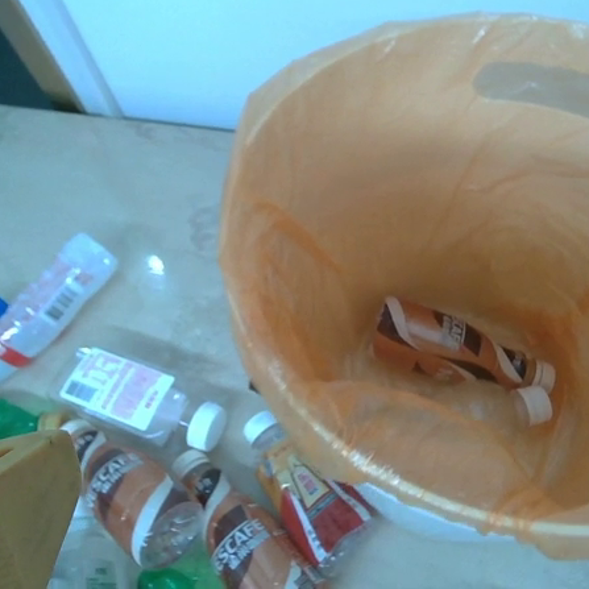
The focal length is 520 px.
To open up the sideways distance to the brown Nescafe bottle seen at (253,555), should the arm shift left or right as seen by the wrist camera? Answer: right
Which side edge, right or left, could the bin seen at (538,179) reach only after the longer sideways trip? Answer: left
